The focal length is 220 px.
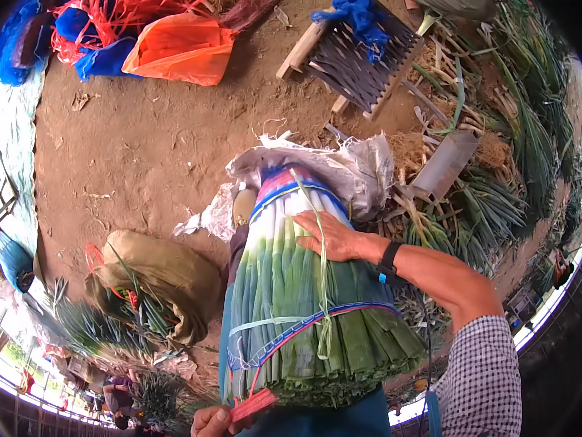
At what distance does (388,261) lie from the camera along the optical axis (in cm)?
34.7

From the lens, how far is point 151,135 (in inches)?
25.56

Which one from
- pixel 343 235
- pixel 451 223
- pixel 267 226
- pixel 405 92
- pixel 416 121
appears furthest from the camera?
pixel 451 223

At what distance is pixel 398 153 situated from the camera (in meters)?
0.704

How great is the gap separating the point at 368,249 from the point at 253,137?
1.807 feet

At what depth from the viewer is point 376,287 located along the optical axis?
0.405 meters

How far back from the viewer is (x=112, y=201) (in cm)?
73.2

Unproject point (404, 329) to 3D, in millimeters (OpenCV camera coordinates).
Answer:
(198, 188, 317)

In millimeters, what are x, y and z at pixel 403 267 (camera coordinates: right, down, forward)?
(185, 78, 328)

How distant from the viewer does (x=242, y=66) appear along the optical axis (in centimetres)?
58.4

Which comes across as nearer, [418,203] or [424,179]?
[424,179]

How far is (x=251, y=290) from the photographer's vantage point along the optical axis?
0.451m

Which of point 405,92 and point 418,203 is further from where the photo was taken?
point 418,203

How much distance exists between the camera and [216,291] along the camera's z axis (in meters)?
0.999

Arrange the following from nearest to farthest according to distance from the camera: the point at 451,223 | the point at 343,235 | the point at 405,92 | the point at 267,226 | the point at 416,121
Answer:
1. the point at 343,235
2. the point at 267,226
3. the point at 405,92
4. the point at 416,121
5. the point at 451,223

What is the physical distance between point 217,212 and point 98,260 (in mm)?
820

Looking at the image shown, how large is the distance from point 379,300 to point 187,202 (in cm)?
75.5

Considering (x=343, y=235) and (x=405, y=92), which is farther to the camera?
(x=405, y=92)

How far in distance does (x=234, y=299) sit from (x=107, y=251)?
0.790m

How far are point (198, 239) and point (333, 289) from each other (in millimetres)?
726

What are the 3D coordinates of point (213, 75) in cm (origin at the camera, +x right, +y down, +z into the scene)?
(-22.8, -43.9, 54.9)

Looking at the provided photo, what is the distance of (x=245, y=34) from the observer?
20.64 inches

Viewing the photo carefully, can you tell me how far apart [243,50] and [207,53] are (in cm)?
12.1
